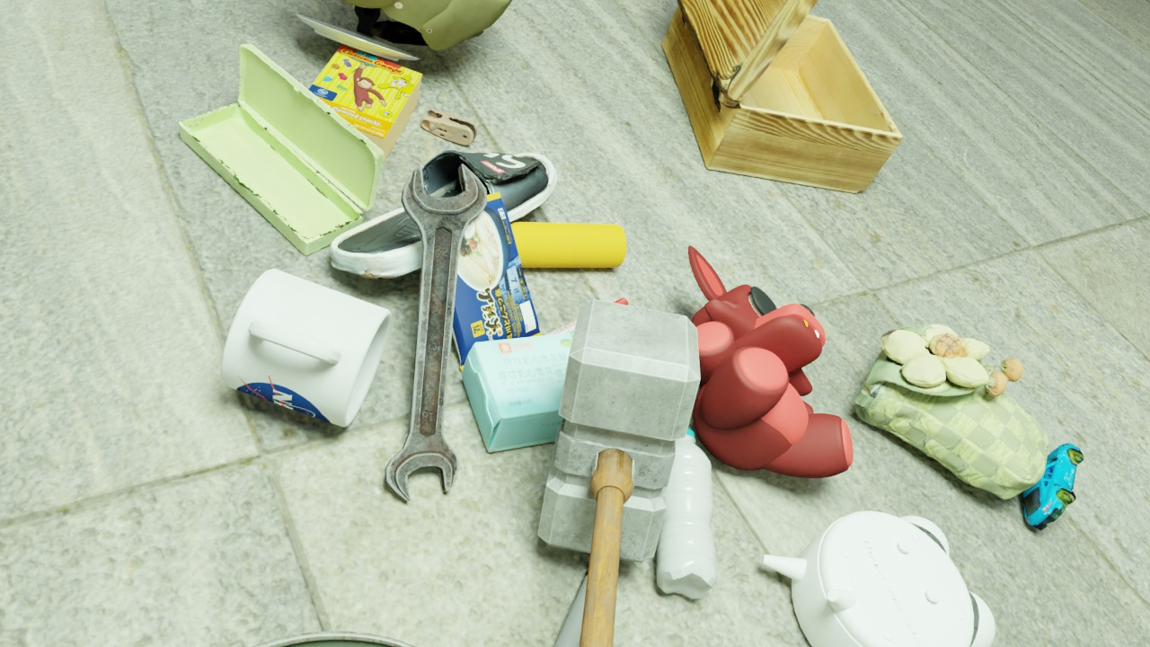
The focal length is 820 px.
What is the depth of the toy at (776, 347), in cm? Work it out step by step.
Edge pixels: (690, 247), (844, 471)
True size ≈ 23.7 cm
Size in pixels = √((844 - 690)² + (471 - 247)²) = 272 px
Distance from the camera = focal length × true size / size in pixels = 820 × 23.7 / 272 = 71.4 cm
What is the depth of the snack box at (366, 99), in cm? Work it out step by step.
Edge pixels: (327, 62), (408, 119)
True size ≈ 10.2 cm
Size in pixels = √((408 - 327)² + (119 - 62)²) = 99 px
Distance from the camera = focal length × true size / size in pixels = 820 × 10.2 / 99 = 84.5 cm
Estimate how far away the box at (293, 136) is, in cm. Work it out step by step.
Edge pixels: (216, 109), (359, 224)
True size ≈ 16.4 cm
Size in pixels = √((359 - 216)² + (224 - 109)²) = 184 px
Distance from the camera = focal length × true size / size in pixels = 820 × 16.4 / 184 = 73.1 cm
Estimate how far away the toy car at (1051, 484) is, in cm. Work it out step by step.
Edge pixels: (1080, 450), (1027, 525)
True size ≈ 8.7 cm
Size in pixels = √((1080 - 1027)² + (525 - 450)²) = 92 px
Distance from the camera = focal length × true size / size in pixels = 820 × 8.7 / 92 = 77.5 cm
